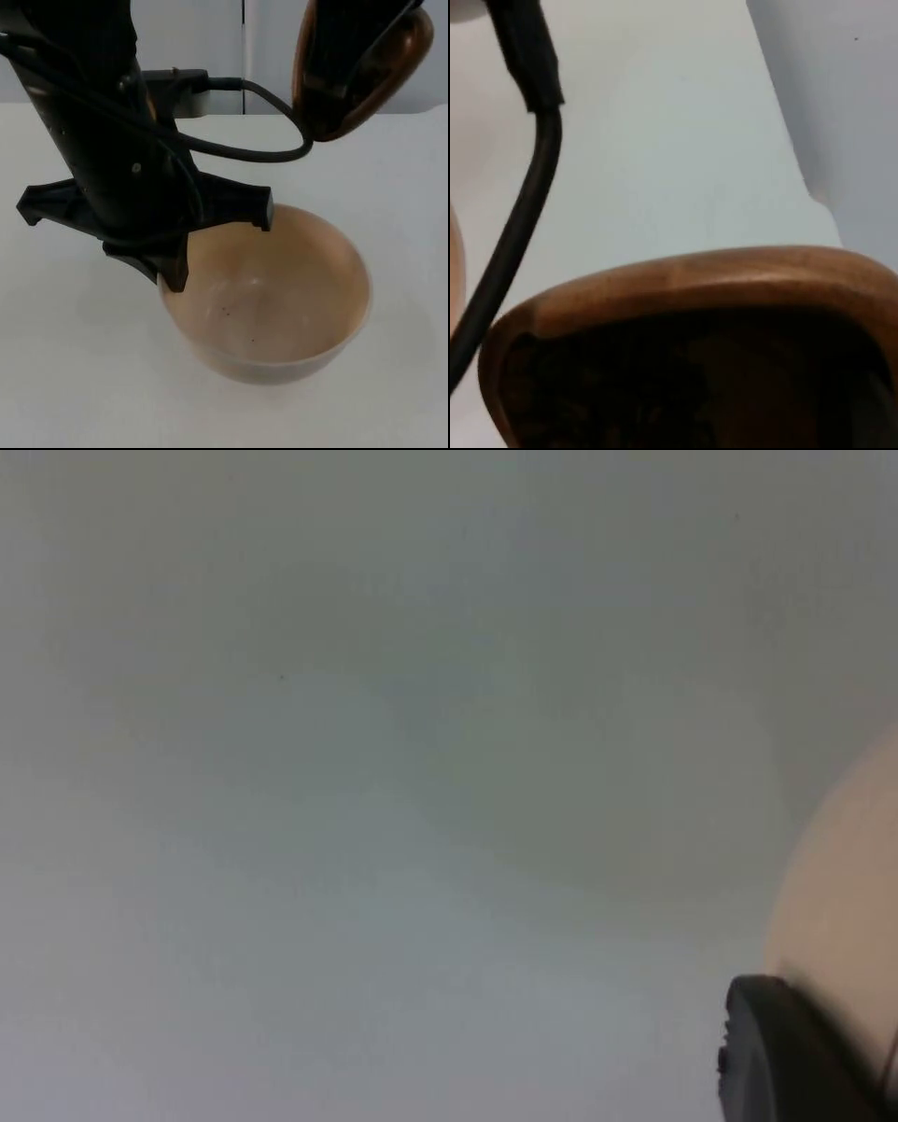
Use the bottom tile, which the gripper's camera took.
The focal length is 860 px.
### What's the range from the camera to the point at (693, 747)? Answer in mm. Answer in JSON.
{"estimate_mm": 222}

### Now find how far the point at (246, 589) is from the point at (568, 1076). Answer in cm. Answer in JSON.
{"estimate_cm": 15.3}

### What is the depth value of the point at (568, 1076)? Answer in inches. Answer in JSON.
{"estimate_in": 9.3}

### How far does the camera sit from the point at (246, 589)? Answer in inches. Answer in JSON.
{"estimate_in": 8.0}

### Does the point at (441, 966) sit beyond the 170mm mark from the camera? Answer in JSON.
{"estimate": true}

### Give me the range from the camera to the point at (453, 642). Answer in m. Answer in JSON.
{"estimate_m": 0.208}

